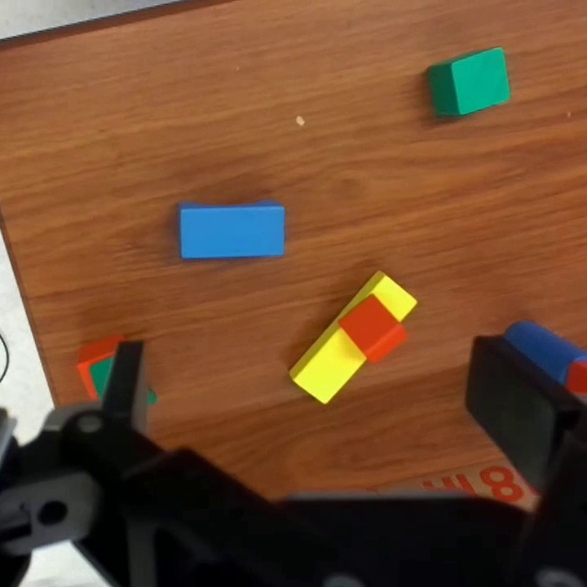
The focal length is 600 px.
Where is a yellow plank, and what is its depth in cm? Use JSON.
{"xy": [327, 371], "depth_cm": 39.9}
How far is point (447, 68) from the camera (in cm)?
34.3
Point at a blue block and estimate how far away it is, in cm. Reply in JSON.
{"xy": [231, 231], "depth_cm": 36.3}
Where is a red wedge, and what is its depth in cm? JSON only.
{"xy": [371, 326], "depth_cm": 37.8}
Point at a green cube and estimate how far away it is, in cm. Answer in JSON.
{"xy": [470, 84], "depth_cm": 34.2}
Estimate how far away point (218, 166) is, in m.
0.38
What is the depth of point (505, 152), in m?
0.39
